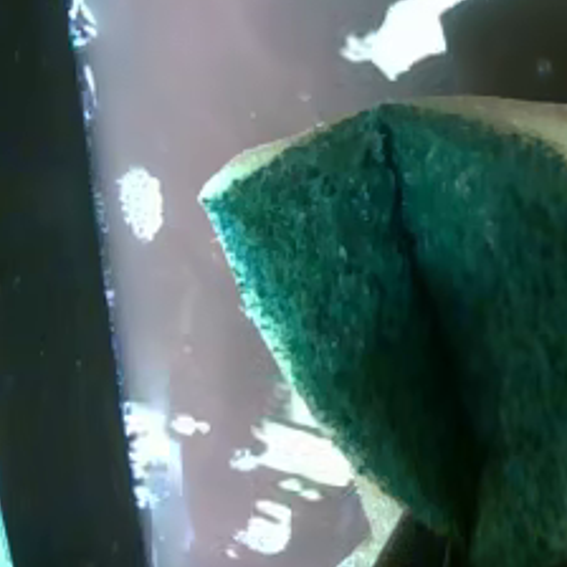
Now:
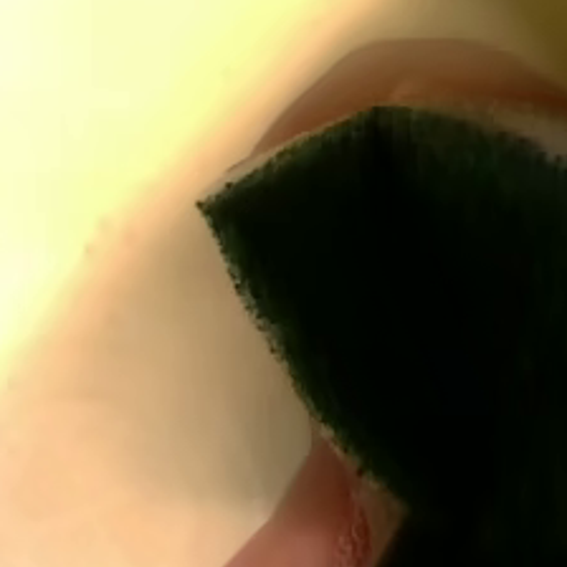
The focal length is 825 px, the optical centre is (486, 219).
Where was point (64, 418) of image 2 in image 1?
out of view
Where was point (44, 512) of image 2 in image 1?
out of view
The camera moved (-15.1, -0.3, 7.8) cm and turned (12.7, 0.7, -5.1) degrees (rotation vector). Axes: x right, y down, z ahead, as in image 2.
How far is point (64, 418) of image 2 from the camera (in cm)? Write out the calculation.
Same point in image 1: out of view, so can't triangulate
Estimated depth ~ 10.7 cm
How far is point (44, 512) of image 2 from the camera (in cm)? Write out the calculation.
Same point in image 1: out of view, so can't triangulate
Estimated depth ~ 10.8 cm
